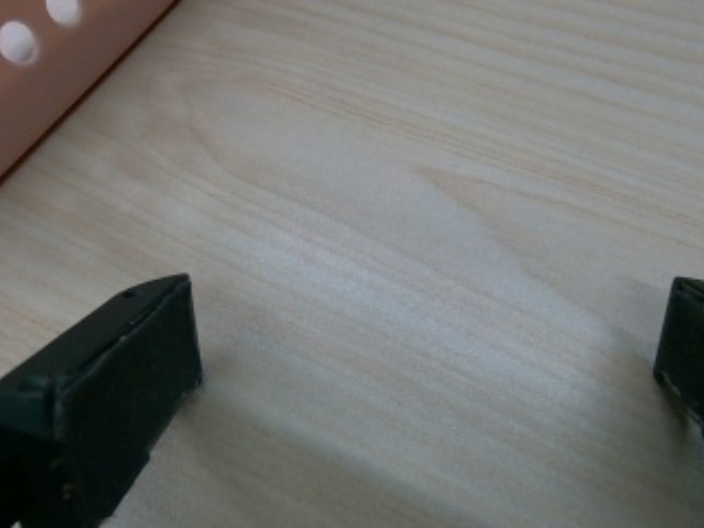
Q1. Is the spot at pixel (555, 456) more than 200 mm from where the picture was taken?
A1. Nope

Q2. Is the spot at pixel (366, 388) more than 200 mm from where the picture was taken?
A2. Nope

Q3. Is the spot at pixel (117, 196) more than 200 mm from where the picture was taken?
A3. Nope

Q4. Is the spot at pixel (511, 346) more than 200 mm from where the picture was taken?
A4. Nope

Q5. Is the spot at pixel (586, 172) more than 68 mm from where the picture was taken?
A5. Yep

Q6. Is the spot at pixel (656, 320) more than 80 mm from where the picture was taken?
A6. Yep

